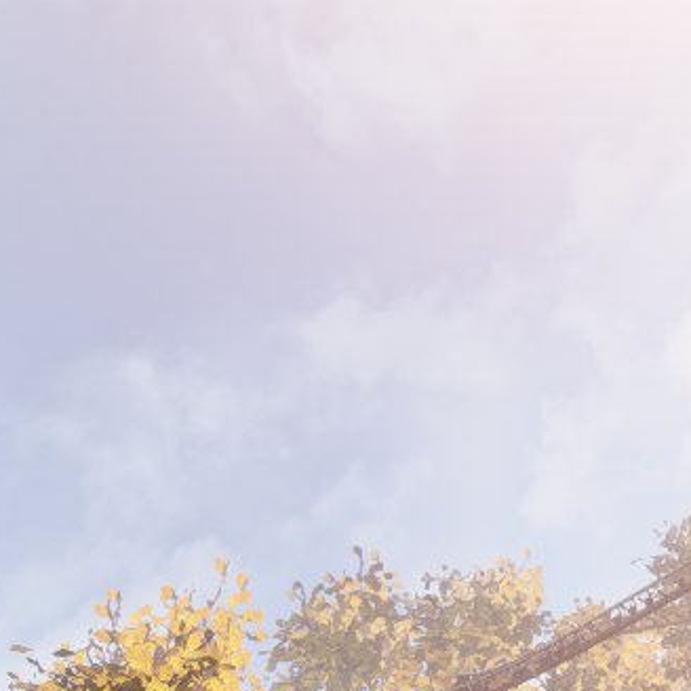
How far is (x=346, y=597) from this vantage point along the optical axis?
6604 cm

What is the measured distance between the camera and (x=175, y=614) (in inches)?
794

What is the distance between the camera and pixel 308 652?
203ft

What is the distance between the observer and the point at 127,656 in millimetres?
19445

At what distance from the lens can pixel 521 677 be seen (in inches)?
1375

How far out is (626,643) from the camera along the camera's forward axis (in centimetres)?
6150

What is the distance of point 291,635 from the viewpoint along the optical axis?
65.9 meters

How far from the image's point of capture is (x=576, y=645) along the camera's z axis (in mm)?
33608
